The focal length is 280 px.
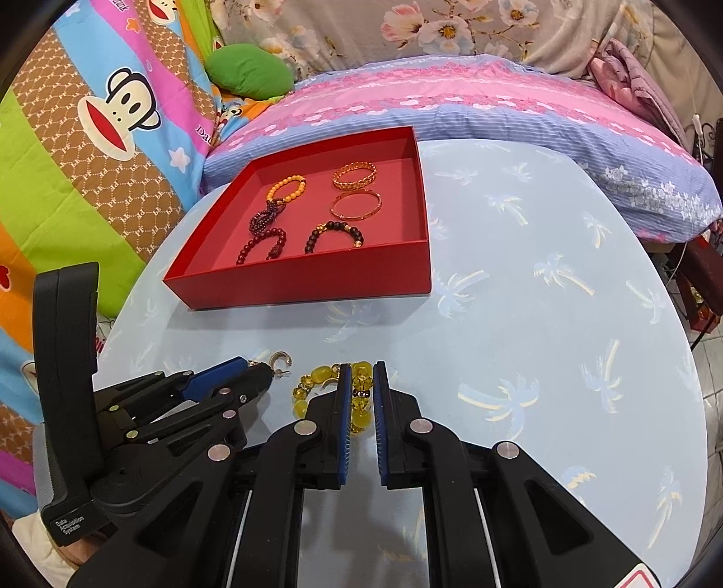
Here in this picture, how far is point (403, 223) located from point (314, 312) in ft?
0.385

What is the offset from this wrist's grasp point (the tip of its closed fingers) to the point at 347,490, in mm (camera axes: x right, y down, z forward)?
(-10, 69, 5)

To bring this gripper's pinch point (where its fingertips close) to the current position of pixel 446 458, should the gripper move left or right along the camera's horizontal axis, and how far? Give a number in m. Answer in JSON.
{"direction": "right", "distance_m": 0.020}

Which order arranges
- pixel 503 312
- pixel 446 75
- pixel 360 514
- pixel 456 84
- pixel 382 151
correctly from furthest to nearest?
pixel 446 75, pixel 456 84, pixel 382 151, pixel 503 312, pixel 360 514

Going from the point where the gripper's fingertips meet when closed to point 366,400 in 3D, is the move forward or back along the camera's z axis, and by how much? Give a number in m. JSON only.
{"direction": "forward", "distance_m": 0.022}

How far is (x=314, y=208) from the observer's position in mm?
305

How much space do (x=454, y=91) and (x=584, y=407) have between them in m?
0.617

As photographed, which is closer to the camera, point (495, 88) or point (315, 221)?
point (315, 221)

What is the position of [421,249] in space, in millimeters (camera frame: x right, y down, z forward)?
(35, -33, 163)

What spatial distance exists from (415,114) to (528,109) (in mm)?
224

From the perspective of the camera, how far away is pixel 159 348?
0.771ft

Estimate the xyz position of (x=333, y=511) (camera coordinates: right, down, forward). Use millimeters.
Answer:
(-17, 118, 127)

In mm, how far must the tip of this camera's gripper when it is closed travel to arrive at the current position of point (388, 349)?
55

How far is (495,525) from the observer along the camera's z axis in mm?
48

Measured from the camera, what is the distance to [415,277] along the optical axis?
184 mm

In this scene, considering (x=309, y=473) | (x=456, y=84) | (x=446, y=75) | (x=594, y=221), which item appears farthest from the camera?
(x=446, y=75)

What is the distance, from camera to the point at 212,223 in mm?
283

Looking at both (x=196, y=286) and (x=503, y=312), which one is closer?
(x=503, y=312)

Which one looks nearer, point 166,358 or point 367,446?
point 367,446

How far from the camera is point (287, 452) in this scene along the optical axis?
0.064 metres

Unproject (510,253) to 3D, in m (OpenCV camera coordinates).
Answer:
(0.120, -0.041, 0.204)

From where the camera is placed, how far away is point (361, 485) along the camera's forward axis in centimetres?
13.4

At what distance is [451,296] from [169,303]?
0.995 feet

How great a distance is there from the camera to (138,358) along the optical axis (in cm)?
23.4

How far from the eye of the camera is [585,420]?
11.8 centimetres

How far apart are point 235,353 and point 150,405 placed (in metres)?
0.088

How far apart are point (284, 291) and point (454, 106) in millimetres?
424
